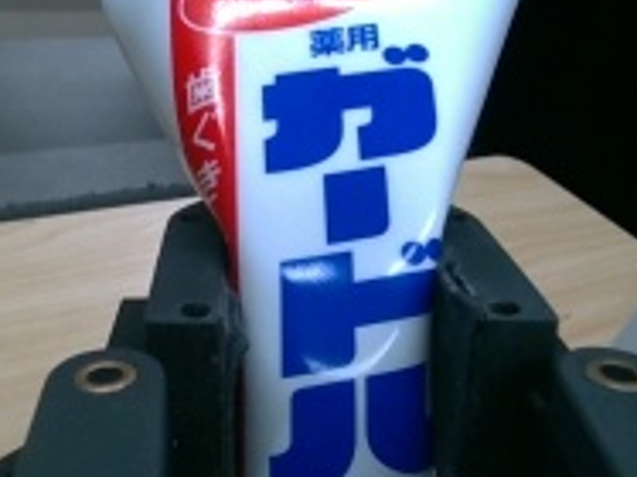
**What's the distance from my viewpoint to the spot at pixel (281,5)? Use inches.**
3.2 in

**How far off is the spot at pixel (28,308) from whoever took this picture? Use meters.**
0.379 m

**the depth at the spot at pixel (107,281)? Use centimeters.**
41.1 cm

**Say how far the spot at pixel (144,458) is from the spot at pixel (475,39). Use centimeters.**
6.0 cm

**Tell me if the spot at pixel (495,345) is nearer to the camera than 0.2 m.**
yes

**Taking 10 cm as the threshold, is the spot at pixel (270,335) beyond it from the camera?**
no

